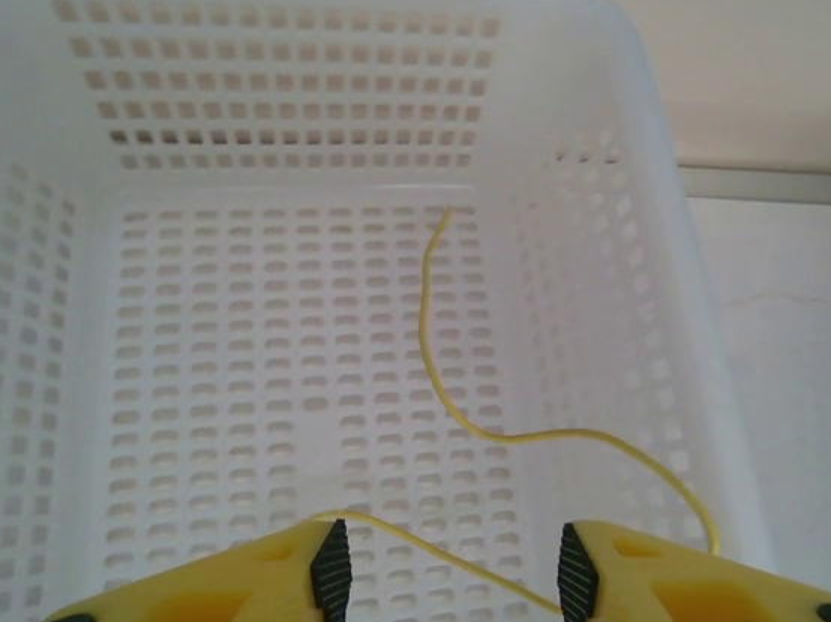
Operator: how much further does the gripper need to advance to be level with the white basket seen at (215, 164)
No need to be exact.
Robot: ~21 cm
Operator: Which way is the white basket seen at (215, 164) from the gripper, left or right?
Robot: left
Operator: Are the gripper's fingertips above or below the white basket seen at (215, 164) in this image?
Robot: below
